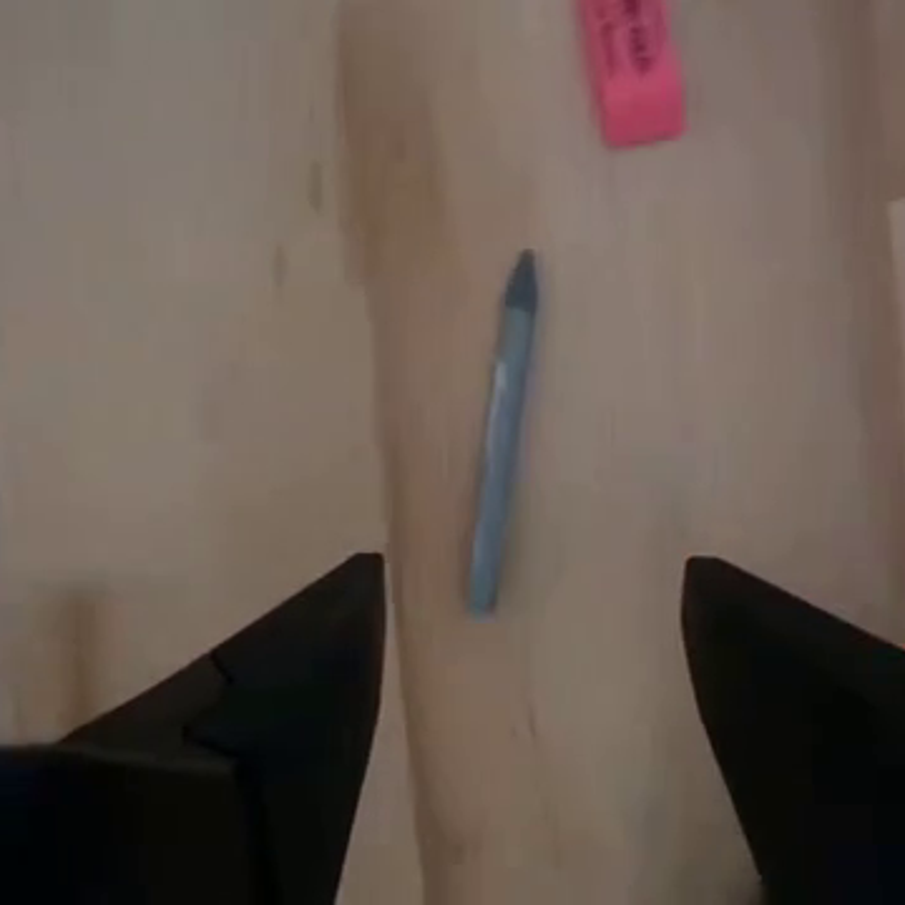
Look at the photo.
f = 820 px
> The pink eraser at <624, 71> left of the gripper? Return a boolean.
false
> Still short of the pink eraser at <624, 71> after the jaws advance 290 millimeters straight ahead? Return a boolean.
false
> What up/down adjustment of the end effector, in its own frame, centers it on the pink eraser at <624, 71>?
up 78 millimeters
